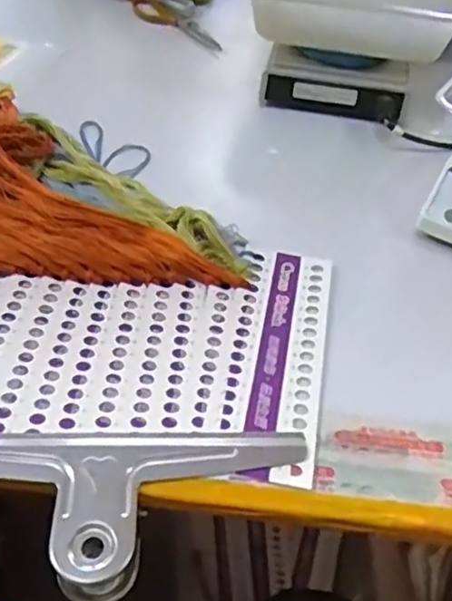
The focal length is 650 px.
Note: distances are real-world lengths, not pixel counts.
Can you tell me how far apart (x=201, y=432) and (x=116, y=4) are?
0.780m

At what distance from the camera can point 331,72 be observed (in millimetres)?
793

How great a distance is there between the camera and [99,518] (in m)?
0.433

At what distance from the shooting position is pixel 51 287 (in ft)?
1.899

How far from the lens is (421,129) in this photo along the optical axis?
2.592 feet

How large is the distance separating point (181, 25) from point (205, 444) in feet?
2.349

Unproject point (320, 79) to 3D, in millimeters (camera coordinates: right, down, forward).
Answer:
(119, -277, 797)

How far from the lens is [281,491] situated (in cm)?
46.7

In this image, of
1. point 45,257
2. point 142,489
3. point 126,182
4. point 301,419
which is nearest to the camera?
point 142,489

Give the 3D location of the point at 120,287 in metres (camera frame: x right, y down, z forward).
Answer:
(-0.096, -0.012, 0.582)

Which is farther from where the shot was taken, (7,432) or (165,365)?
(165,365)

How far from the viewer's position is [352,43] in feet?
2.533

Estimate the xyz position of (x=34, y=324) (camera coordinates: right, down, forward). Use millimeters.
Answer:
(-164, 20, 550)

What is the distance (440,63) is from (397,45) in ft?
0.195

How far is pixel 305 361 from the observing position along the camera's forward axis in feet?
1.791

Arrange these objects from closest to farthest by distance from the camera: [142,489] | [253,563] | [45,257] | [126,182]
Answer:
[142,489], [45,257], [126,182], [253,563]

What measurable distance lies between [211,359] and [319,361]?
9.0 centimetres

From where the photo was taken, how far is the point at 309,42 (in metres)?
0.776

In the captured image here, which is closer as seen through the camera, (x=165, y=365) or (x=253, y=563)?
(x=165, y=365)

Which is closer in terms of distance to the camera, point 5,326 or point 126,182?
point 5,326

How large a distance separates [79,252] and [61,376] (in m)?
0.125

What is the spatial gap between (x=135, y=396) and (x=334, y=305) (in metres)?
0.201

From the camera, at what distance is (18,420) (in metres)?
0.489
